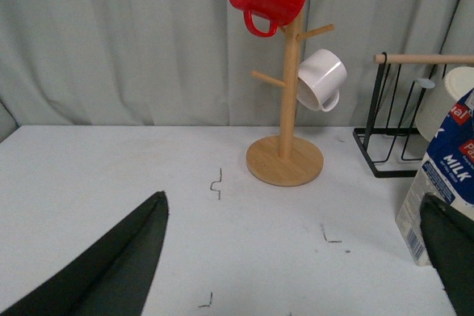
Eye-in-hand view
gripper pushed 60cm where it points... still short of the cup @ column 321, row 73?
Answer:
no
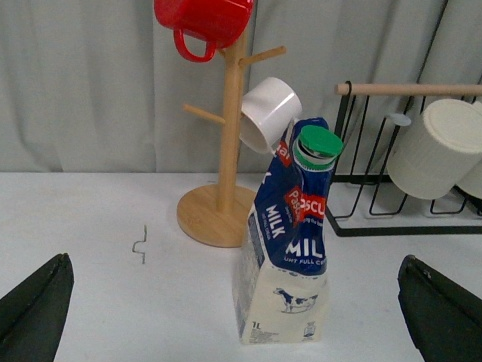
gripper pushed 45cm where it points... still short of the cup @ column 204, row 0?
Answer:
no
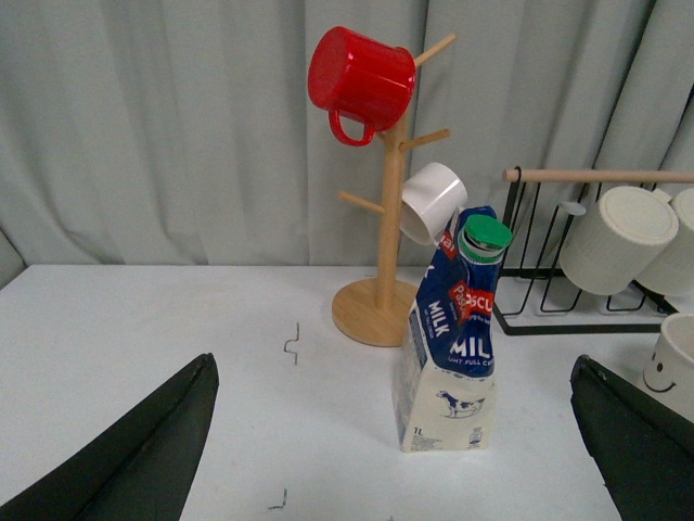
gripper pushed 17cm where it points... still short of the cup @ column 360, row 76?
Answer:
yes
